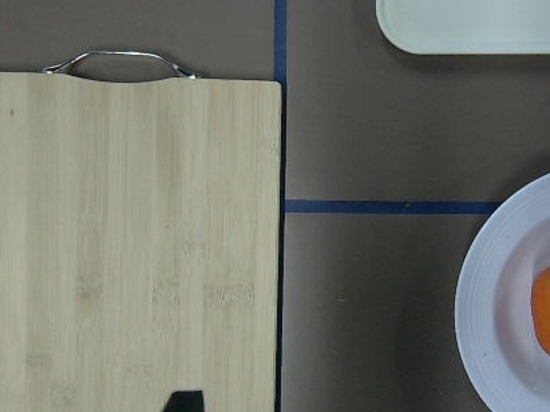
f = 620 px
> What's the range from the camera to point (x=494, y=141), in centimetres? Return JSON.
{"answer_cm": 46.8}
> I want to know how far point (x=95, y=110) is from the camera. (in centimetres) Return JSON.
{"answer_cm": 47.8}
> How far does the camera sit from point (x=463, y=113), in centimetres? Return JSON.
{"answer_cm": 46.8}
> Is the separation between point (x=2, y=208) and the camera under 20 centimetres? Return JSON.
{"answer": false}
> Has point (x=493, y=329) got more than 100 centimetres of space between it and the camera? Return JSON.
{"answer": false}
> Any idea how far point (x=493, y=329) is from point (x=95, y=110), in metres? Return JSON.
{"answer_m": 0.340}
